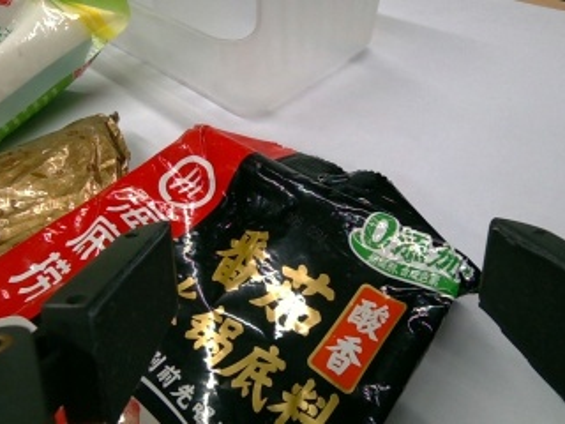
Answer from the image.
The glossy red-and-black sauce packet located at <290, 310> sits 126 millimeters from the camera.
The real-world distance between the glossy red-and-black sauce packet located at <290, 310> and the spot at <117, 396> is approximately 65 millimeters.
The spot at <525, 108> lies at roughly 229 millimeters from the camera.
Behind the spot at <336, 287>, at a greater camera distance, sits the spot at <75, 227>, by 23 millimeters.
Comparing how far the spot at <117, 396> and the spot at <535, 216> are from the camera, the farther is the spot at <535, 216>.
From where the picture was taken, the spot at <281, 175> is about 155 millimeters away.
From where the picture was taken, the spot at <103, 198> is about 160 millimeters away.
